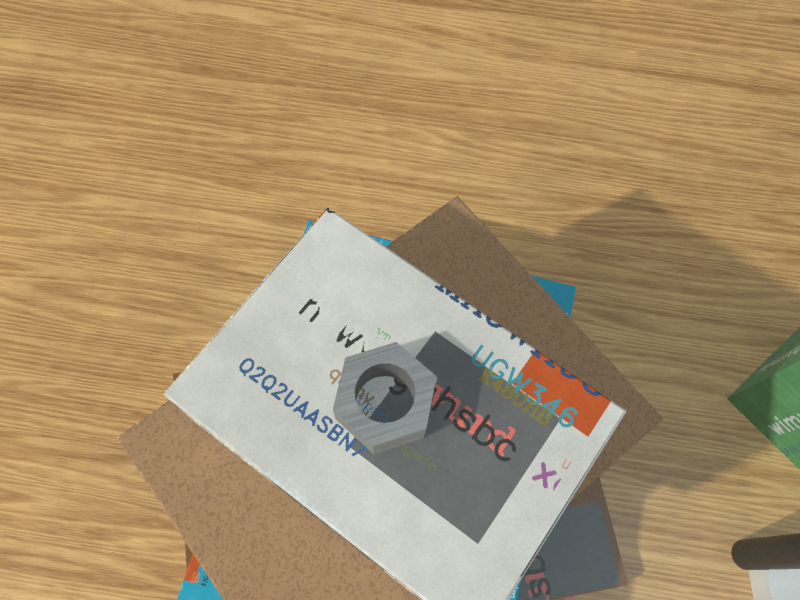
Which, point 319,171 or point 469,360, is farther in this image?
point 319,171

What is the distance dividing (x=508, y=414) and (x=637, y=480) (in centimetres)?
16.6

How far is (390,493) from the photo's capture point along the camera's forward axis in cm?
20.2

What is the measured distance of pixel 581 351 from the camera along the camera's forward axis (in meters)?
0.26

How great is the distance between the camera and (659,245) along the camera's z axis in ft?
1.28

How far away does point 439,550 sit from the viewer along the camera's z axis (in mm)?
197

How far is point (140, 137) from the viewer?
0.41 meters

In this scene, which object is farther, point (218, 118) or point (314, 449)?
point (218, 118)

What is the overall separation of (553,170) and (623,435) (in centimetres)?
19.7

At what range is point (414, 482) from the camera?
0.20 m

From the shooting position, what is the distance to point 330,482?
20.2 centimetres

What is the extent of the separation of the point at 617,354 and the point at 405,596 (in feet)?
0.62

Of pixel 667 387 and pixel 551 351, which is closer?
pixel 551 351

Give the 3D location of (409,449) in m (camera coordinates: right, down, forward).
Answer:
(0.003, 0.042, 0.206)

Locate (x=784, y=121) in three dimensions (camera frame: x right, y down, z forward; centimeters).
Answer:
(22.2, -10.3, 42.1)

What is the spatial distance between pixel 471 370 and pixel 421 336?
0.71 inches

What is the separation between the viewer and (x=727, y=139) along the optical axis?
0.41 m
